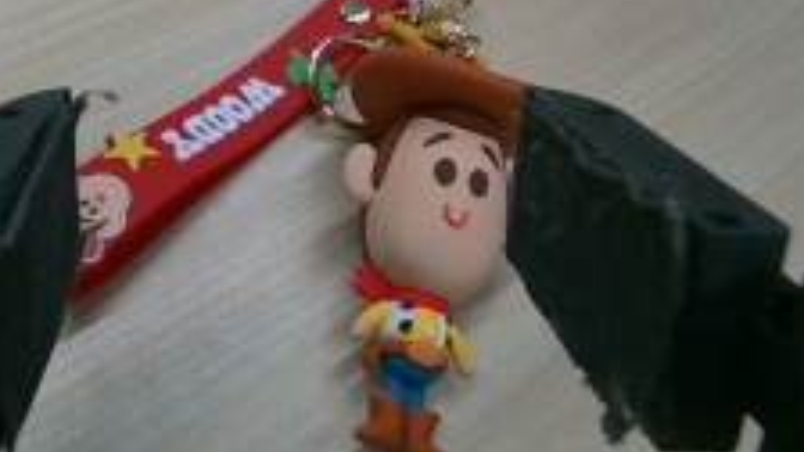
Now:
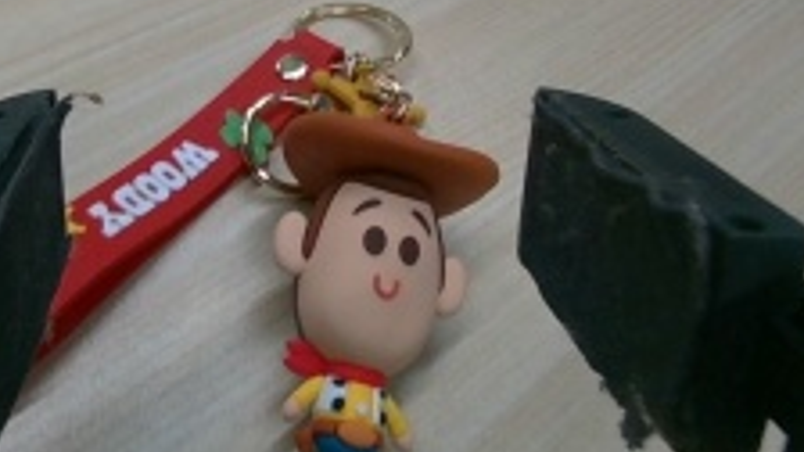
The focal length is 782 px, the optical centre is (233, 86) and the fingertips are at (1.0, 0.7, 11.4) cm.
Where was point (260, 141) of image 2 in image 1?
[325, 80]
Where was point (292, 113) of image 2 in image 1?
[357, 54]
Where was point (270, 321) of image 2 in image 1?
[336, 249]
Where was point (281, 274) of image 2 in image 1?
[349, 204]
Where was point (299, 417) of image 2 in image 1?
[367, 338]
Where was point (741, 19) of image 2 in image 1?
out of view
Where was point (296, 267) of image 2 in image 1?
[365, 195]
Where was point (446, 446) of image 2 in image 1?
[506, 375]
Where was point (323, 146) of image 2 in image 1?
[394, 80]
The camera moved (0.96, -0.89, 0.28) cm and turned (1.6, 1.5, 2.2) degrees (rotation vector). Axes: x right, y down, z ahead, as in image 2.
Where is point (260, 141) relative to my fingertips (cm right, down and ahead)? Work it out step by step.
In image 1: (325, 80)
Lens distortion: small
With the camera's turn undone = (325, 80) rotated by (-1.6, -1.5, -2.2) degrees = (304, 99)
Parallax in x = 304 - 260 = 44 px
Pixels from centre = 304 - 233 = 71 px
Depth = (focal length × move right - pixels from centre × move ahead) / parallax = (782 × 0.96 - 71 × 0.28) / 44 = (750.72 - 19.88) / 44 = 730.84 / 44 = 16.6 cm
Right of the camera = (x - centre x) × depth / focal length = (260 - 233) × 16.6 / 782 = 0.6 cm
Down from the camera = (y - centre y) × depth / focal length = (141 - 86) × 16.6 / 782 = 1.2 cm
From the fingertips = (right, down, depth) - fingertips = (0.6, 1.2, 16.6) - (1.0, 0.7, 11.4) = (-0.4, 0.5, 5.2) cm
If I closed now, would that point be between the fingertips? no
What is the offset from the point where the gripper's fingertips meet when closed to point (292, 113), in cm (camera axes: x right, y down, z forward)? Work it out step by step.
In image 1: (357, 54)
Lens distortion: small
With the camera's turn undone = (357, 54) rotated by (-1.6, -1.5, -2.2) degrees = (335, 72)
Parallax in x = 335 - 292 = 43 px
Pixels from centre = 335 - 233 = 102 px
Depth = (focal length × move right - pixels from centre × move ahead) / parallax = (782 × 0.96 - 102 × 0.28) / 43 = (750.72 - 28.56) / 43 = 722.16 / 43 = 16.8 cm
Right of the camera = (x - centre x) × depth / focal length = (292 - 233) × 16.8 / 782 = 1.3 cm
Down from the camera = (y - centre y) × depth / focal length = (113 - 86) × 16.8 / 782 = 0.6 cm
From the fingertips = (right, down, depth) - fingertips = (1.3, 0.6, 16.8) - (1.0, 0.7, 11.4) = (0.3, -0.1, 5.4) cm
If I closed now, would that point be between the fingertips? no
